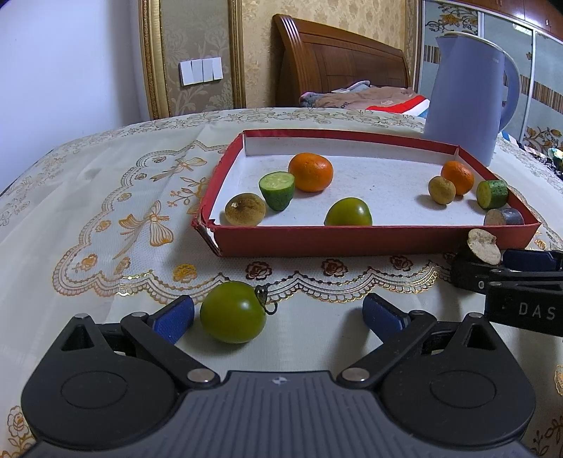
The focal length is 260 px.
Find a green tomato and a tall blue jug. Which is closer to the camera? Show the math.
Green tomato: pixel (231, 314), depth ~ 12.3 cm
Tall blue jug: pixel (466, 115), depth ~ 32.4 cm
Comparison: 12.3 < 32.4
Closer: green tomato
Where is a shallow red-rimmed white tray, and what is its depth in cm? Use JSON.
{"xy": [386, 171], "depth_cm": 29.7}
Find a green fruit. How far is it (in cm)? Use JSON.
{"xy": [350, 210], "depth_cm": 18.3}
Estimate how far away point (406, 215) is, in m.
0.228
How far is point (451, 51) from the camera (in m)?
0.287
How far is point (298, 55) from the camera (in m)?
0.998
